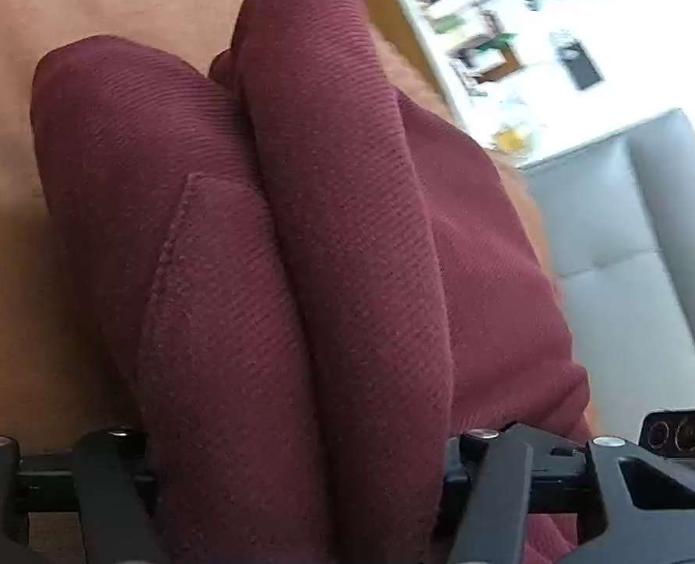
### Who's farther from the camera here, the cluttered white shelf at pixel x=485, y=36 or pixel x=187, y=31?
The cluttered white shelf at pixel x=485, y=36 is more distant.

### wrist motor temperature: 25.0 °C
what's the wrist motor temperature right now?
25.0 °C

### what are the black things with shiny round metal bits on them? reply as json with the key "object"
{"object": "gripper fingers"}

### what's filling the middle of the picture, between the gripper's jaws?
folded maroon fabric

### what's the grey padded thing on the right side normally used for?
it's normally used for sitting or lounging on.

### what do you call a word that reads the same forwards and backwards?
a word that reads the same both ways is called a palindrome.

